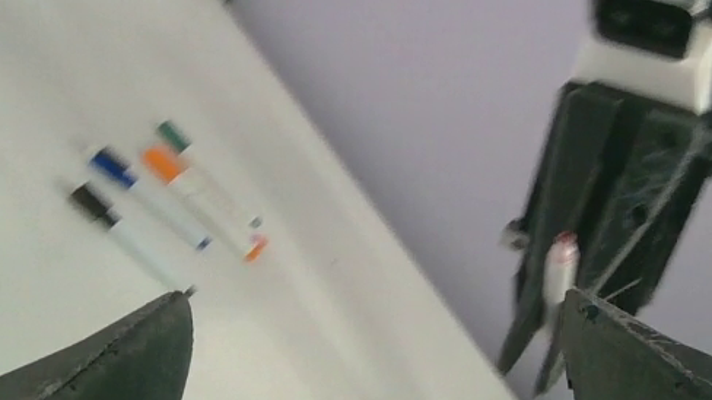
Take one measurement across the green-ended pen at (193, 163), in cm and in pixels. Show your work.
Real span ≈ 12.2 cm
Opposite edges: (158, 124), (252, 228)
Span in pixels = √((252 - 158)² + (228 - 124)²) = 140 px
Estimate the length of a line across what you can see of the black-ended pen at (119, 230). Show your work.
Real span ≈ 10.2 cm
Opposite edges: (72, 184), (181, 291)
Span in pixels = √((181 - 72)² + (291 - 184)²) = 153 px
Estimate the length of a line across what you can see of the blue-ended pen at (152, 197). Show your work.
Real span ≈ 11.3 cm
Opposite edges: (89, 146), (208, 242)
Span in pixels = √((208 - 89)² + (242 - 146)²) = 153 px
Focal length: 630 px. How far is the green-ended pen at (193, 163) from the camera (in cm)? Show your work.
Distance = focal length · real span / span in pixels = 630 · 12.2 / 140 = 54.9 cm
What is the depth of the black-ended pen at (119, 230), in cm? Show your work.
Distance = focal length · real span / span in pixels = 630 · 10.2 / 153 = 42.0 cm
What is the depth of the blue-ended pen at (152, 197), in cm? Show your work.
Distance = focal length · real span / span in pixels = 630 · 11.3 / 153 = 46.5 cm
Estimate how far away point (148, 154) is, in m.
0.503
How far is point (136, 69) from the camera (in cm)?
58.1
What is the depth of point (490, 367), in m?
0.810
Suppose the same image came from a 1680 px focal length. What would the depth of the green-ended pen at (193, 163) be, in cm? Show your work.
Distance = focal length · real span / span in pixels = 1680 · 12.2 / 140 = 146.4 cm
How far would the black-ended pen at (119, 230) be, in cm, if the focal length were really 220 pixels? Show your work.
Distance = focal length · real span / span in pixels = 220 · 10.2 / 153 = 14.7 cm
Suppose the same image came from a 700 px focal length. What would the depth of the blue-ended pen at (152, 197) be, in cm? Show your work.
Distance = focal length · real span / span in pixels = 700 · 11.3 / 153 = 51.7 cm
